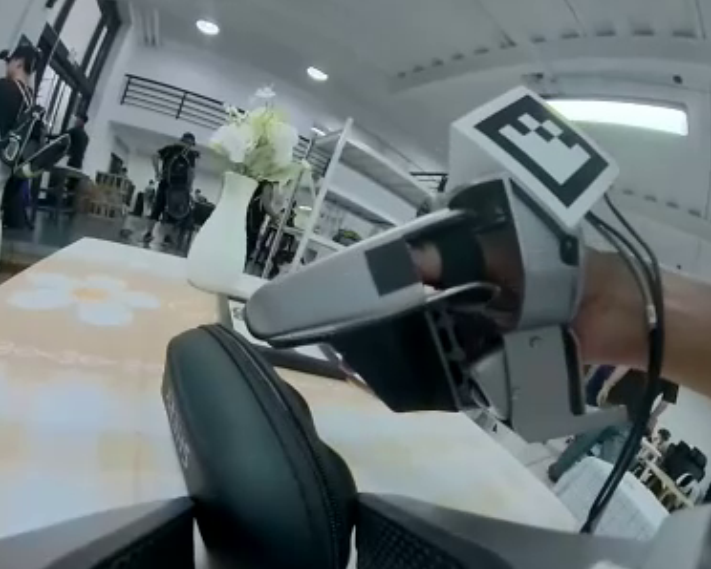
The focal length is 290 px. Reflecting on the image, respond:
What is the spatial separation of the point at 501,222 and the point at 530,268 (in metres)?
0.022

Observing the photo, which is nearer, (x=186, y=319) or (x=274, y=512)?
(x=274, y=512)

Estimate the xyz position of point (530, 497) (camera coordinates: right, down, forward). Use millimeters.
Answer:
(200, 205, 244)

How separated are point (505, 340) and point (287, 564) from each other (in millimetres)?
122

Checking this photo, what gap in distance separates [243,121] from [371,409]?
1.446ft

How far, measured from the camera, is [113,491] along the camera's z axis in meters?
0.076

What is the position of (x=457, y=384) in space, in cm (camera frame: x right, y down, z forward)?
(5.9, 5.3, 15.7)

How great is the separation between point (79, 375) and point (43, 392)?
3.1 centimetres

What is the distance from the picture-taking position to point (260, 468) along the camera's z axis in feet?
0.260

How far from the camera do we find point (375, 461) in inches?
7.90

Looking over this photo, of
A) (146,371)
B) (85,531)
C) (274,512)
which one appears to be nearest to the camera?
(85,531)

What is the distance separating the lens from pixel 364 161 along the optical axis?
2685mm

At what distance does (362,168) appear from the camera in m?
2.881

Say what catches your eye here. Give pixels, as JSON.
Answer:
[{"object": "glasses case", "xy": [255, 451]}]

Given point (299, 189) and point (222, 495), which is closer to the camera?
point (222, 495)

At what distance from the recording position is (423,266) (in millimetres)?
128

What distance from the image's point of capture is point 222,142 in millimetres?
395

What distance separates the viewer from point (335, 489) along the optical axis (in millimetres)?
84
